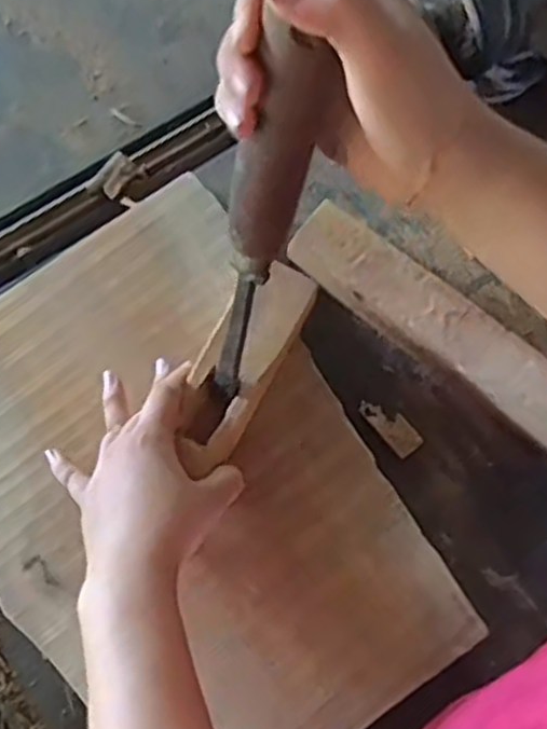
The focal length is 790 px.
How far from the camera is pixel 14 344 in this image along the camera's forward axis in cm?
52.4

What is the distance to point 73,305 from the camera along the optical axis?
20.86 inches

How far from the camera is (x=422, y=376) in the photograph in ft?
1.789

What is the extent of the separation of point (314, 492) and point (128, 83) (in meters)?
0.340

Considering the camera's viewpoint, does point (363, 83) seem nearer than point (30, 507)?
Yes

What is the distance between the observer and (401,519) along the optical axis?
19.30 inches

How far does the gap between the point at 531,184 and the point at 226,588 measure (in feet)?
0.946

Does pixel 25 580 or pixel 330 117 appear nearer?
pixel 330 117

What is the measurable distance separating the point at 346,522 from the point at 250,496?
0.062 meters

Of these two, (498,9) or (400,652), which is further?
(498,9)

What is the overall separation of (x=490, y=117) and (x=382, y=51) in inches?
2.17

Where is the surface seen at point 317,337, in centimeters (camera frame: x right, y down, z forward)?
(3.0, -1.8, 54.5)

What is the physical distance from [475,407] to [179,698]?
283 millimetres

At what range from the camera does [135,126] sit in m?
0.601

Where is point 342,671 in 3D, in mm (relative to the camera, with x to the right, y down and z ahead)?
(42, 186, 462)

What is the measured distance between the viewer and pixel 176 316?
1.724 feet

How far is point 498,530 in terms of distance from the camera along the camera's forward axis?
51.6 centimetres

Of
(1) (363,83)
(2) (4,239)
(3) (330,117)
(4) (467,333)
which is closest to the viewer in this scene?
(1) (363,83)

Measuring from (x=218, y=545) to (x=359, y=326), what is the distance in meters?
0.183

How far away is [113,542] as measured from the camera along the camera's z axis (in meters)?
0.396

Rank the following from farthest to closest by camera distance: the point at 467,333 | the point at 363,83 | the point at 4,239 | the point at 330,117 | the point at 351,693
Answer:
the point at 4,239 → the point at 467,333 → the point at 351,693 → the point at 330,117 → the point at 363,83

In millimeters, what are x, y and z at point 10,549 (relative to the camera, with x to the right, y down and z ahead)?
(-165, 117, 487)

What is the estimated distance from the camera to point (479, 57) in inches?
25.97
